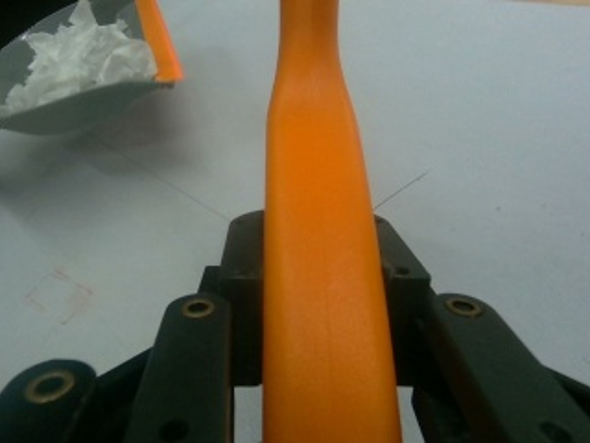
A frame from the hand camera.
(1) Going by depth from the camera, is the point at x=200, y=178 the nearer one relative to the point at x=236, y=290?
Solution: nope
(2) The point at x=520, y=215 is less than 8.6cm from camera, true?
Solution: nope
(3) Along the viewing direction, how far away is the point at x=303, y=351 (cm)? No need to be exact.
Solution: 7cm
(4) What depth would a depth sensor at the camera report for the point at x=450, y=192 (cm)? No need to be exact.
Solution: 23cm
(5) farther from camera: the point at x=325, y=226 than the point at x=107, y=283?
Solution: nope
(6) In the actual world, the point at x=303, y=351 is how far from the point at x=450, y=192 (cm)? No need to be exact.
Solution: 19cm
